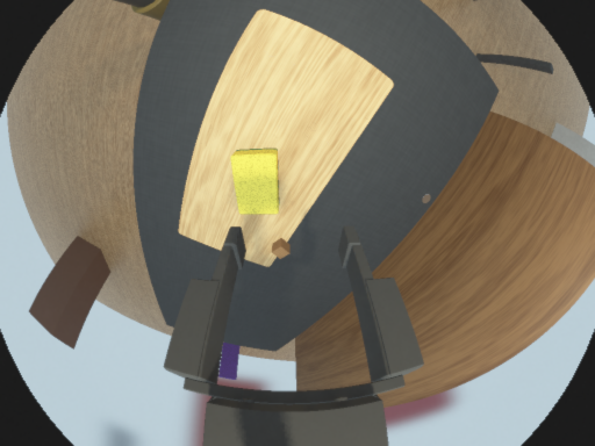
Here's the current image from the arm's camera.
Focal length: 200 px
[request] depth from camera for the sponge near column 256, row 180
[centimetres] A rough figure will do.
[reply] About 31 centimetres
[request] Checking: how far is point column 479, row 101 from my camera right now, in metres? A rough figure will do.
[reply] About 0.23 metres
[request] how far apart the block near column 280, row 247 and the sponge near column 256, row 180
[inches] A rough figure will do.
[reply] About 6 inches
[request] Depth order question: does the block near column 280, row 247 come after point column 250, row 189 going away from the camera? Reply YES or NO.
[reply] YES
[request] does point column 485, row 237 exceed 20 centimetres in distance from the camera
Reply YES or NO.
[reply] YES
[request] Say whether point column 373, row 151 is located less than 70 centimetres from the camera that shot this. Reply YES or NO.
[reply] YES
